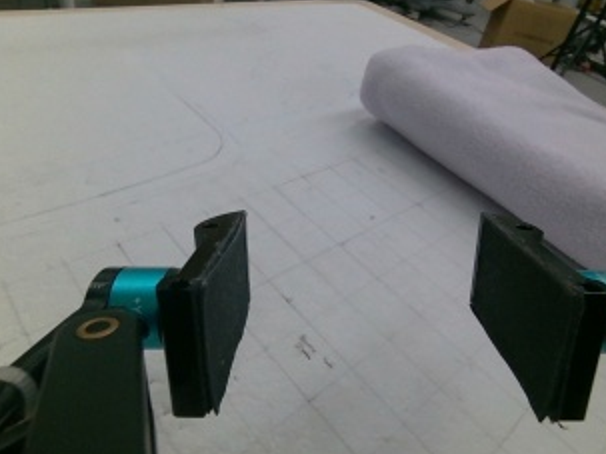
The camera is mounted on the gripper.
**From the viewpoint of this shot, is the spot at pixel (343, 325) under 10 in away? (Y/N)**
Y

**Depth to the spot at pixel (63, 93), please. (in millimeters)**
256 mm

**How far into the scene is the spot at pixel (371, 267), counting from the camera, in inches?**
7.4 in

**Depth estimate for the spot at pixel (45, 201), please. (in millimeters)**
187 mm

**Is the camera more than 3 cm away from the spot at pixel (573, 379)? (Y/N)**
Y

